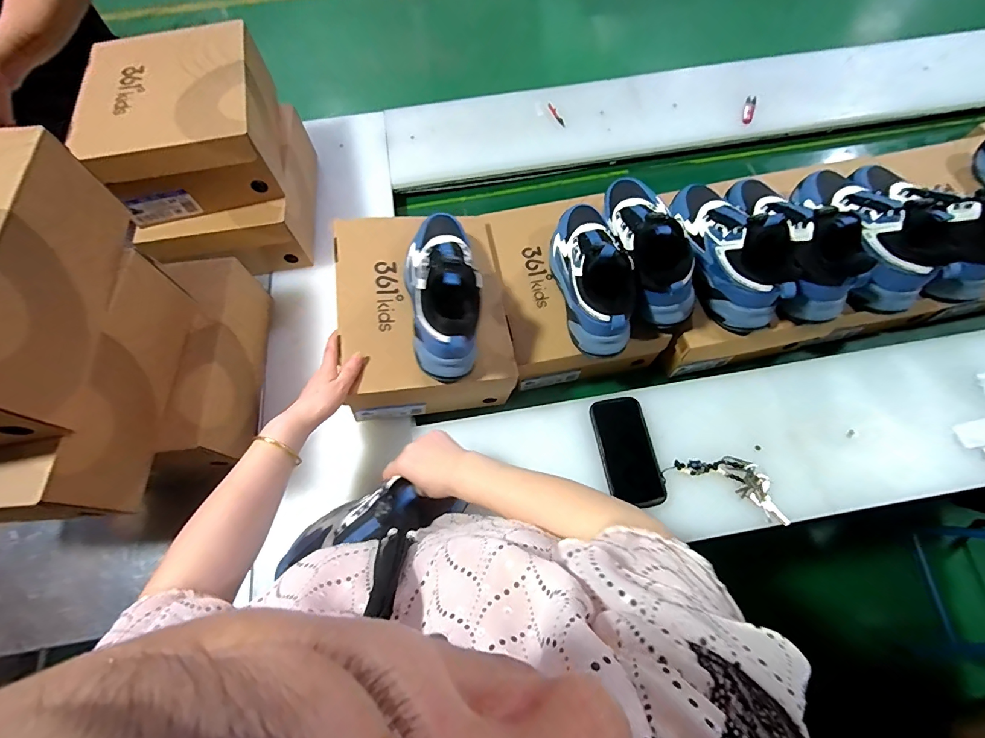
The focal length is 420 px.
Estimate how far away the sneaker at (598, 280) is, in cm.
61.6
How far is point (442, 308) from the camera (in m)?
0.52
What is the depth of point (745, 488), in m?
0.62
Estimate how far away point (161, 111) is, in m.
0.63
